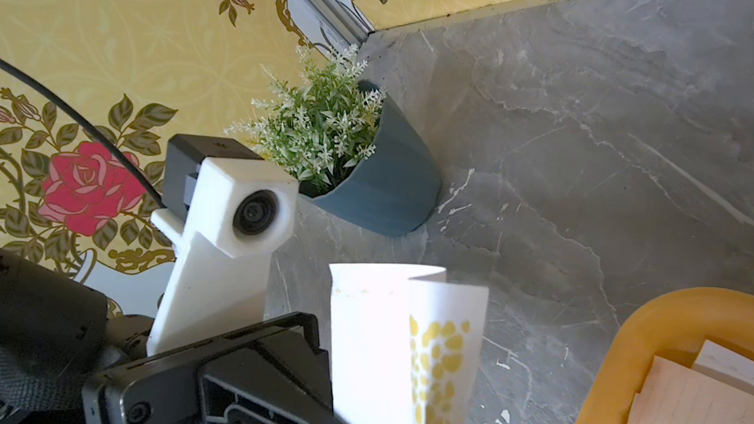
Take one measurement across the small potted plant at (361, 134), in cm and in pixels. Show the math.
True size ≈ 12.1 cm
Opposite edges: (306, 197), (392, 101)
Size in pixels = √((392 − 306)² + (197 − 101)²) = 129 px
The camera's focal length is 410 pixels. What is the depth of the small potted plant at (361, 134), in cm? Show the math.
Distance from the camera = focal length × true size ÷ size in pixels = 410 × 12.1 ÷ 129 = 38.5 cm
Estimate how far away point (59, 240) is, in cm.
55.1
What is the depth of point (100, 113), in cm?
55.9
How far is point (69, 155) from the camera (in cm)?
54.4
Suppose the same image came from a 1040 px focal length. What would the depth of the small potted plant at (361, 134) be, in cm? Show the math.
Distance from the camera = focal length × true size ÷ size in pixels = 1040 × 12.1 ÷ 129 = 97.6 cm
